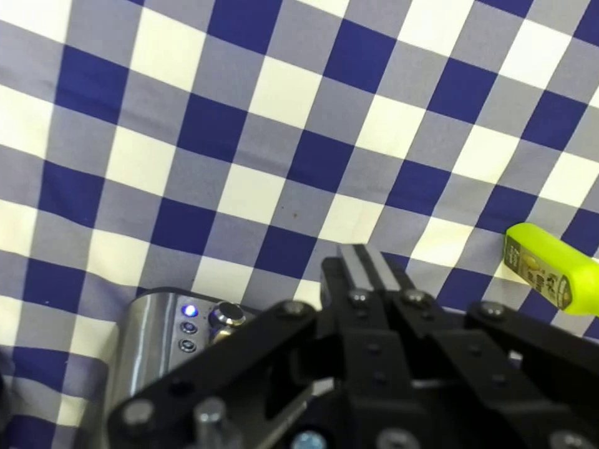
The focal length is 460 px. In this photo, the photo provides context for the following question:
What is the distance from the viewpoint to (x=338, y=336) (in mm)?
117

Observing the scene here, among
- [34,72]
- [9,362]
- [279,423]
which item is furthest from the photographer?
[9,362]

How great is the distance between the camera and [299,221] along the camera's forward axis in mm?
381

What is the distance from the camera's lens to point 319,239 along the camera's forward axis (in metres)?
0.391

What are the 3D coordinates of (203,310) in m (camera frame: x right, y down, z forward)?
(-0.070, 0.063, 0.330)

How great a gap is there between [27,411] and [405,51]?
44.7cm

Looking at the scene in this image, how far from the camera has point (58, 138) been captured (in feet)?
1.059

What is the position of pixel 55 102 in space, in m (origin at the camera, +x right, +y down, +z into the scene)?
(-0.172, -0.086, 0.313)

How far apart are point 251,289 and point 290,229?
65 millimetres

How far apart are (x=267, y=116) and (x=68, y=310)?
23.2 cm

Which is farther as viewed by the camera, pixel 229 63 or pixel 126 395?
pixel 229 63

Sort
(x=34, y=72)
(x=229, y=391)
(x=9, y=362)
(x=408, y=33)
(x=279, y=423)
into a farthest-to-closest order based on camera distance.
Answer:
(x=9, y=362)
(x=408, y=33)
(x=34, y=72)
(x=279, y=423)
(x=229, y=391)

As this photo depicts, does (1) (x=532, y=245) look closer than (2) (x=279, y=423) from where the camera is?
No

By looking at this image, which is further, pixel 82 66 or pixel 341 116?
pixel 341 116

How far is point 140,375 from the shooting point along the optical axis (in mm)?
276

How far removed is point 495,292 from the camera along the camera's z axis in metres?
0.445

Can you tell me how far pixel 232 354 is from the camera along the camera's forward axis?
10.0 centimetres

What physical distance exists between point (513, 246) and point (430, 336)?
1.093 feet

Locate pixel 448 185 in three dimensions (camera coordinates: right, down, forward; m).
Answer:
(0.124, -0.033, 0.392)

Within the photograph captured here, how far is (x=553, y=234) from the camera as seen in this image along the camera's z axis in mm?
430

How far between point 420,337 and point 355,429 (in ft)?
0.135

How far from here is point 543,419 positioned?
0.080m

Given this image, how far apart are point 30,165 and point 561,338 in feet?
1.127
